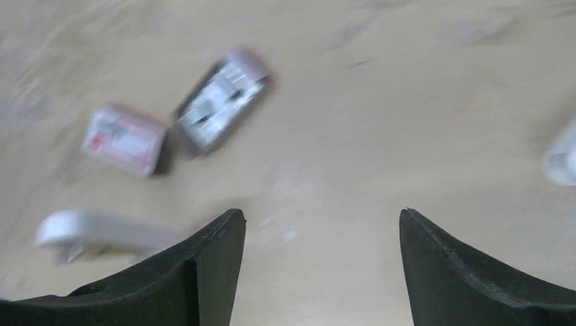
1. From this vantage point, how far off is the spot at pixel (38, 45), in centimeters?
37.9cm.
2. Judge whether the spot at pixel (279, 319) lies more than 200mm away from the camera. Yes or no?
Yes.
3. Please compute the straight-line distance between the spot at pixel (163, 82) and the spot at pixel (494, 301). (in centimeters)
31.3cm.
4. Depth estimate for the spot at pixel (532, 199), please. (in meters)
0.231m.
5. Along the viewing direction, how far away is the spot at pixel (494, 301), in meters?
0.063m.
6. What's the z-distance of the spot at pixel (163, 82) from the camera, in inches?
13.0in.
